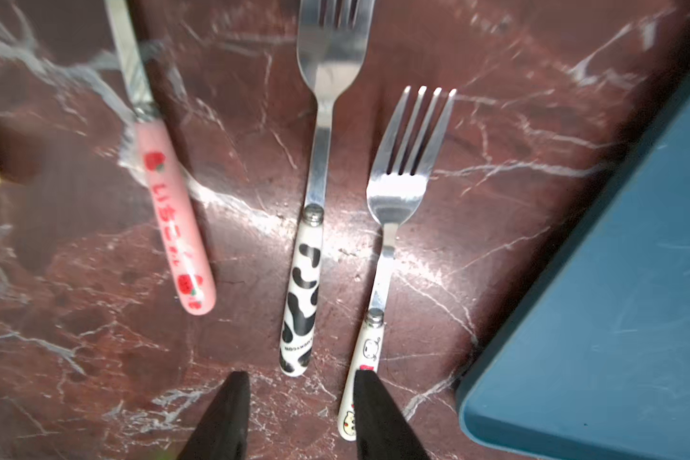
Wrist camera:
The horizontal offset in the image from the tool tip to the cow-patterned fork @ column 319, row 155 is 0.7 centimetres to the right.
Projected onto the approach axis, the distance from the fingertips to the cow-patterned fork @ column 319, row 155 comes to 5.6 centimetres.
The remaining forward travel before the fingers are even with the white-handled fork @ column 389, row 233 is 5.3 centimetres.
The hand-frame displacement from the fingertips to the pink-handled spoon @ column 173, row 223 is 4.9 centimetres to the left, 2.6 centimetres up and 4.3 centimetres forward.
The left/right gap between the gripper fingers and the white-handled fork @ column 389, row 233 measures 3.7 centimetres to the right.
